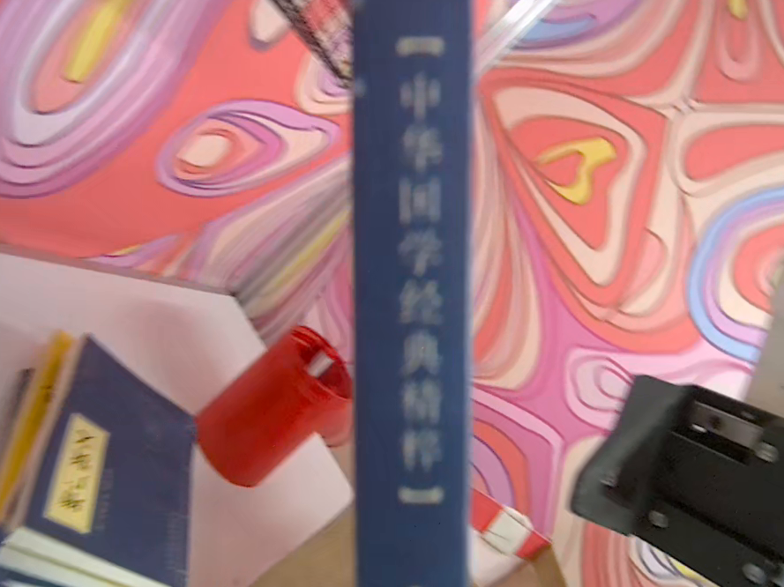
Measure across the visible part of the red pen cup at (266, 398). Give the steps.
Real size ≈ 9.7 cm
Edges: (244, 371), (302, 442)
Size in pixels = √((302 − 244)² + (442 − 371)²) = 92 px
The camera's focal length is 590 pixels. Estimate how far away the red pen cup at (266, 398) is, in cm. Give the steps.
Distance = focal length × real size / size in pixels = 590 × 9.7 / 92 = 62.2 cm
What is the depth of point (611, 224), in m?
0.83
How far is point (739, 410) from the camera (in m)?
0.26
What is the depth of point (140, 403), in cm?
53.2
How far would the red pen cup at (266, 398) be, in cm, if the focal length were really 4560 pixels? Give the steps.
Distance = focal length × real size / size in pixels = 4560 × 9.7 / 92 = 480.8 cm
